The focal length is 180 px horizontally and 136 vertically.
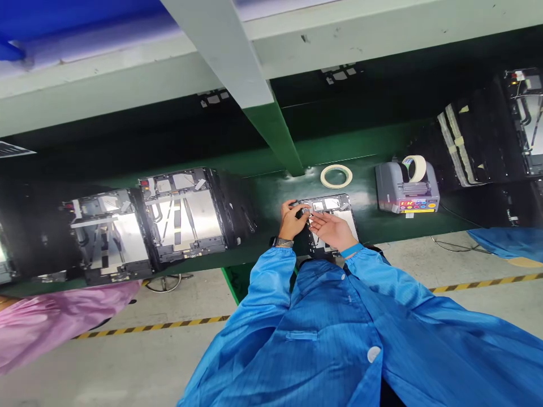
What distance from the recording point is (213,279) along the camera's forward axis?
1538 mm

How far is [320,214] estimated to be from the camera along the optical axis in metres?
0.51

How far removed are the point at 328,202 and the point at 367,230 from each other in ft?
0.60

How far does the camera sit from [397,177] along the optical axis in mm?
403

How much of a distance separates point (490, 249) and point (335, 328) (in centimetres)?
106.2

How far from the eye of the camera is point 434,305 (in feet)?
0.84

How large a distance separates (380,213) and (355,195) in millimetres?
114

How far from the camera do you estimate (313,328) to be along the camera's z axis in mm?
248

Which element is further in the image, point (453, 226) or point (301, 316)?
point (453, 226)

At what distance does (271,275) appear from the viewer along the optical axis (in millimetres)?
419

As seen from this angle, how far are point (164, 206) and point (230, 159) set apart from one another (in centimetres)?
39.2

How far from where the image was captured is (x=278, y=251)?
448 millimetres

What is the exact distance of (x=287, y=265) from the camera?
1.395 feet

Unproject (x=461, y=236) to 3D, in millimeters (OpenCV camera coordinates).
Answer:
(1361, 319, 1015)

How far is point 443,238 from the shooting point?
104.7cm

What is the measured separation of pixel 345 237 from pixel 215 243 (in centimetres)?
29.4

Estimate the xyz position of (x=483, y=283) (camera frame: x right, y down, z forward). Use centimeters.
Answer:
(159.9, 81.7, 103.1)

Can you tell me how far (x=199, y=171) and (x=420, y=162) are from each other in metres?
0.51

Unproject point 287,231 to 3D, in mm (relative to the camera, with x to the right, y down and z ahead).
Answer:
(46, 101, 485)
